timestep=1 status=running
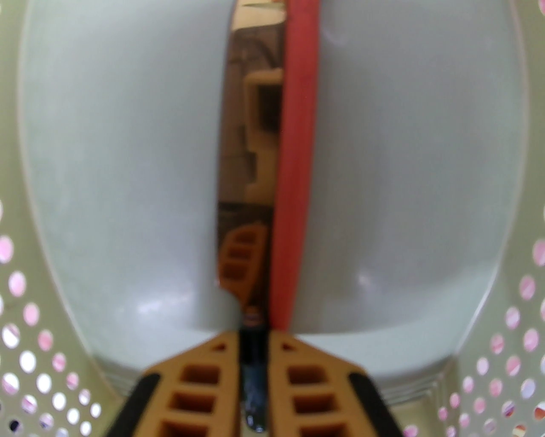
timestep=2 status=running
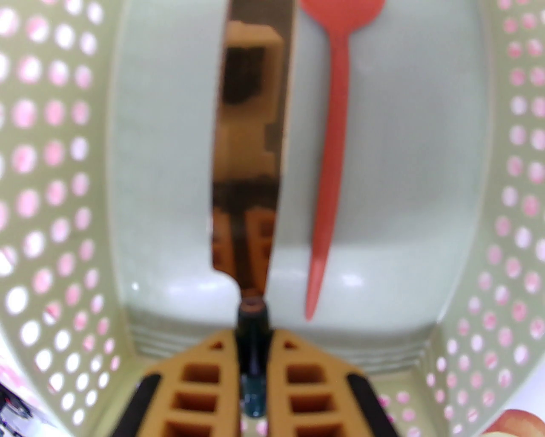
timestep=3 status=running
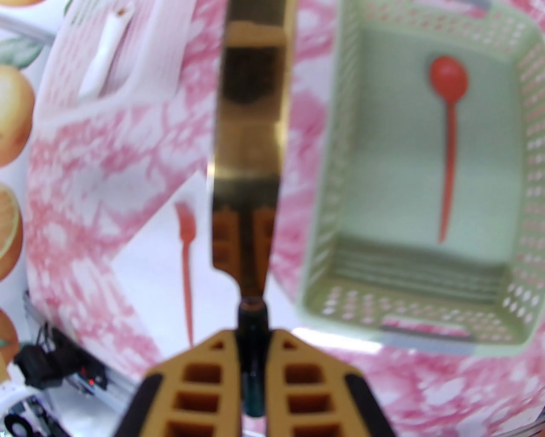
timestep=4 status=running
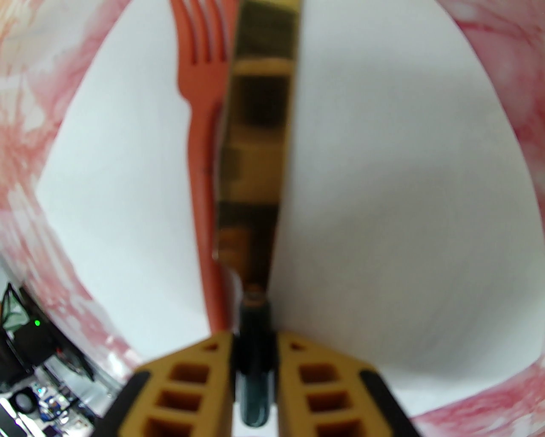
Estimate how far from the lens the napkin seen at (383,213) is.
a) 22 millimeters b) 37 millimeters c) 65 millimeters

c)

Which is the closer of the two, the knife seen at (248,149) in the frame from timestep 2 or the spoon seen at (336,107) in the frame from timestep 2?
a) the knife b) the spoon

a)

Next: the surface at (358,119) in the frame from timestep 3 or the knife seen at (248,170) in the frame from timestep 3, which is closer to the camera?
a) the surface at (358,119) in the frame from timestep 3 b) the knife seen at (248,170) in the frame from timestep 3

b)

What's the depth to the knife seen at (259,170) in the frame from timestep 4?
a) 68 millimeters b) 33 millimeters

a)

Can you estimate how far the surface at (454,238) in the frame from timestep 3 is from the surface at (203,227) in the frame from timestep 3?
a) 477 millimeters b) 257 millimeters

b)

